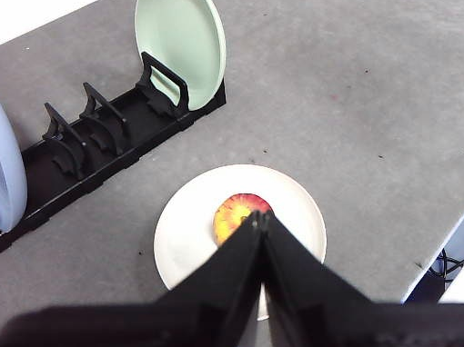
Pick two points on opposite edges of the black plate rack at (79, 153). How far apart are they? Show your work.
Real span ≈ 13.2 cm
Edge pixels: (45, 103), (100, 185)
Apparent span = √((100 − 45)² + (185 − 103)²) = 99 px
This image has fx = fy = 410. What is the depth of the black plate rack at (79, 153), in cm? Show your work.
Depth = focal length × real span / apparent span = 410 × 13.2 / 99 = 54.7 cm
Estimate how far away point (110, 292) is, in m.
0.473
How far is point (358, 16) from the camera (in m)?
0.818
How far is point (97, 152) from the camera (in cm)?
58.7
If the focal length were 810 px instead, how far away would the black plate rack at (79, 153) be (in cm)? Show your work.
Depth = focal length × real span / apparent span = 810 × 13.2 / 99 = 108.0 cm
